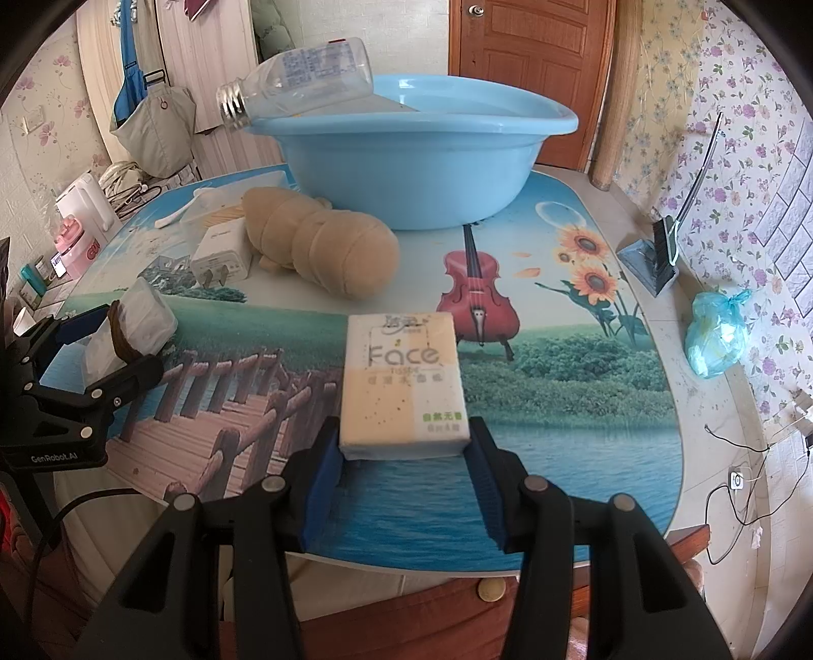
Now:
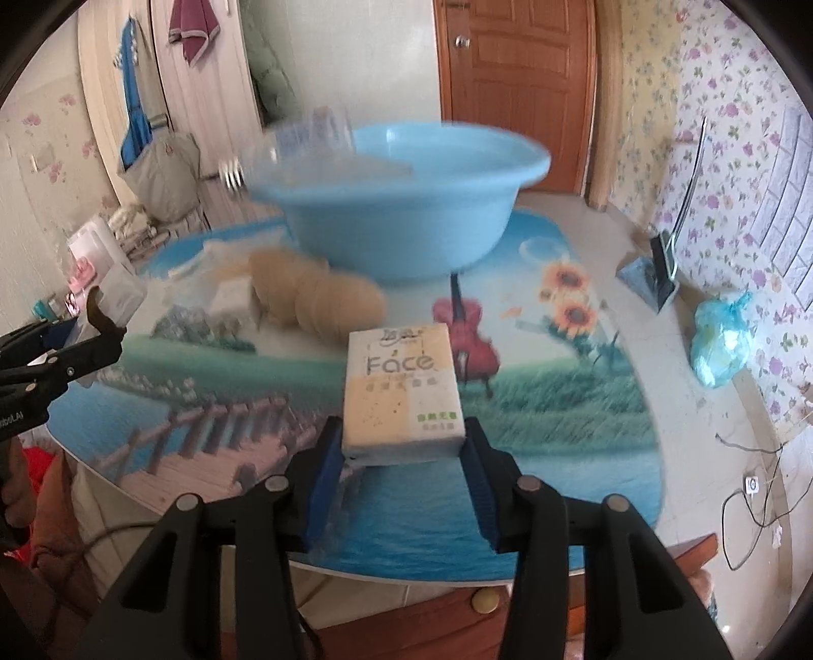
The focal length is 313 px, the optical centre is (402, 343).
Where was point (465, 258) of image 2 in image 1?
[480, 211]
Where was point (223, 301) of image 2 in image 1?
[211, 247]
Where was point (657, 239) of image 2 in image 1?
[660, 223]
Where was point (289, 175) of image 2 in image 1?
[295, 105]
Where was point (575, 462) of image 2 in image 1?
[599, 439]
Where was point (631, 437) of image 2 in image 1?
[653, 416]
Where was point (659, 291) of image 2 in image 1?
[659, 275]
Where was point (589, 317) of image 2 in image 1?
[609, 285]
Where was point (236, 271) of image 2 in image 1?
[227, 215]
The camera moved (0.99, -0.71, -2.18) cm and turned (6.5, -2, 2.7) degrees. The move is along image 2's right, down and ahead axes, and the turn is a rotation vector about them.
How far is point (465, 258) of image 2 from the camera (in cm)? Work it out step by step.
In image 1: (480, 211)
Lens distortion: too large to triangulate
Depth ≈ 21.7 cm
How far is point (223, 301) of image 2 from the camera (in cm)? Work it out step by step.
In image 1: (211, 247)
Lens distortion: too large to triangulate
Depth ≈ 20.2 cm
